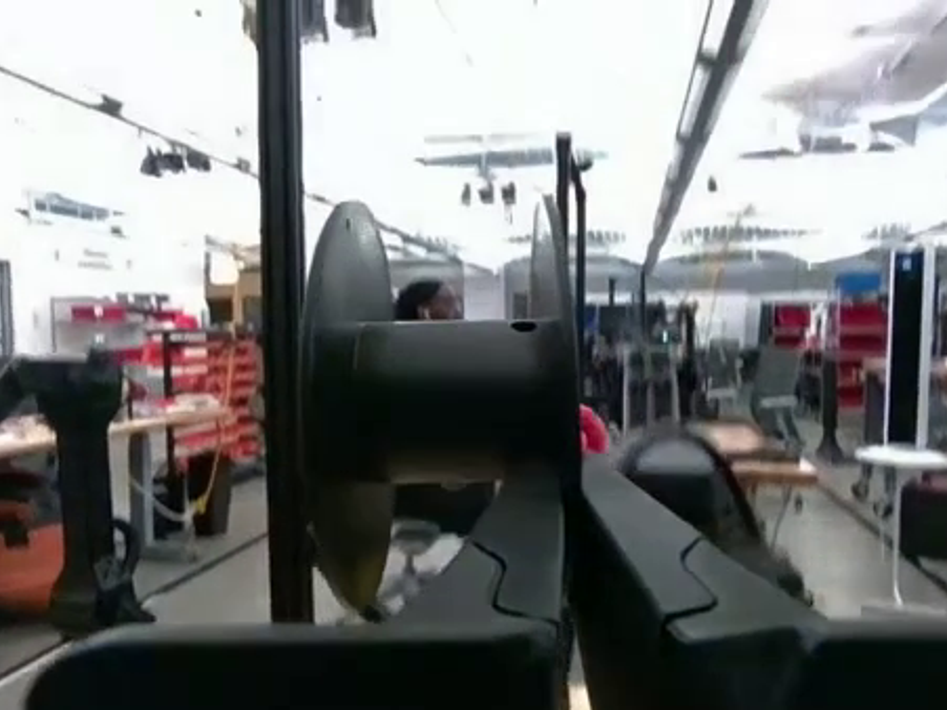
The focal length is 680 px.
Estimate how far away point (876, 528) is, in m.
4.18
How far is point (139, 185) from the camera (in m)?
4.98
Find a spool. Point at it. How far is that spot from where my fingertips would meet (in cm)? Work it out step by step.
Where the fingertips would meet: pixel (555, 489), depth: about 10.9 cm
Spool: pixel (437, 400), depth: about 11.0 cm
Forward = object depth - fingertip depth = 11.0 - 10.9 = 0.1 cm
Right of the fingertips: about -1.9 cm
Down from the fingertips: about -1.4 cm
Straight-line distance = sqrt(forward^2 + right^2 + down^2) = sqrt(0.1^2 + (-1.9)^2 + (-1.4)^2) = 2.4 cm
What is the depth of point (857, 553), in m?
3.74
